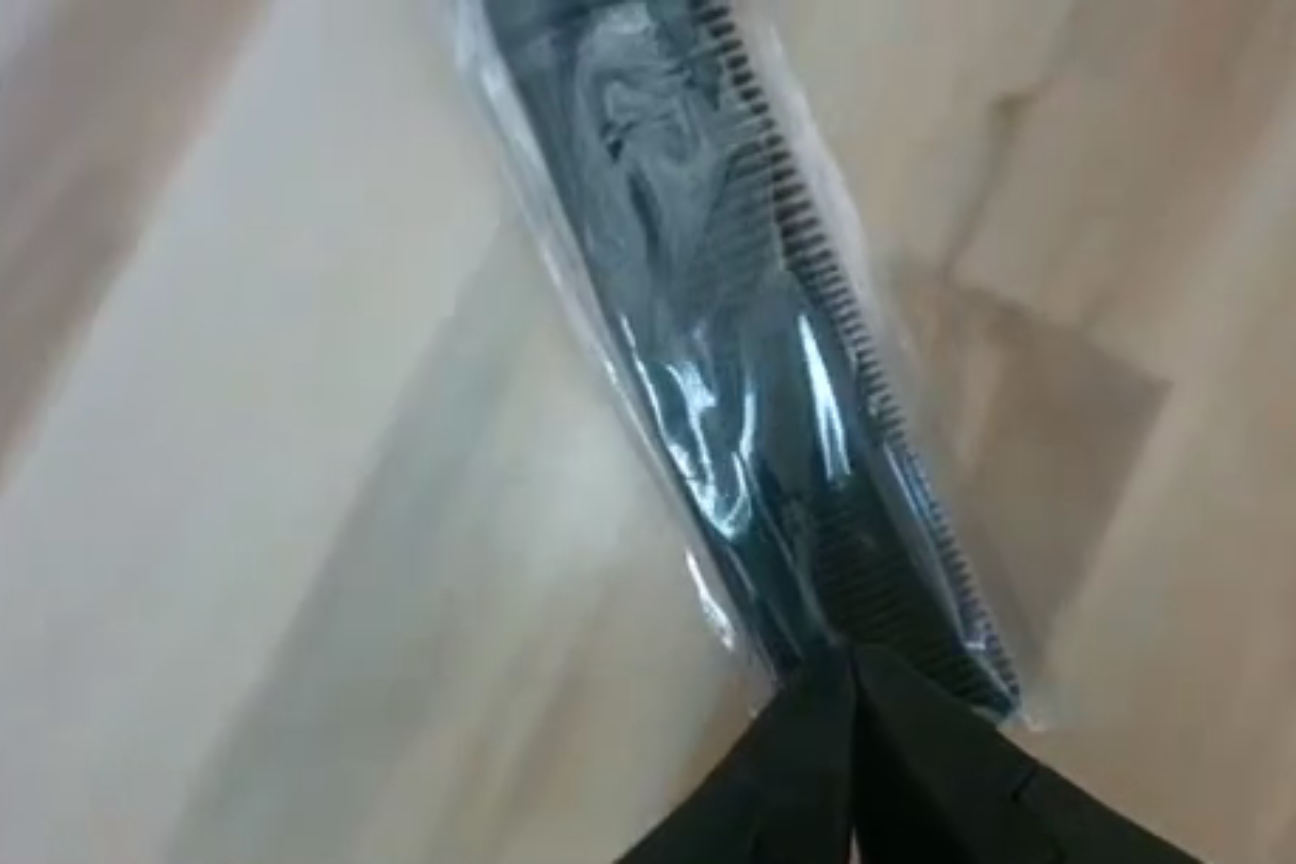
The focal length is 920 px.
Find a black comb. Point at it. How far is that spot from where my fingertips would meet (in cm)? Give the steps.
Where the fingertips would meet: pixel (861, 677), depth ~ 11.0 cm
Black comb: pixel (744, 357), depth ~ 11.0 cm
Ahead = object depth - fingertip depth = 11.0 - 11.0 = 0.0 cm
Right of the fingertips ~ -1.4 cm
Down from the fingertips ~ -3.8 cm
Distance = sqrt(ahead**2 + right**2 + down**2) = sqrt(0.0**2 + (-1.4)**2 + (-3.8)**2) = 4.0 cm
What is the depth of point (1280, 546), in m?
0.109
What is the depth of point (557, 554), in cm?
11.1
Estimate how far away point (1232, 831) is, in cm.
10.8
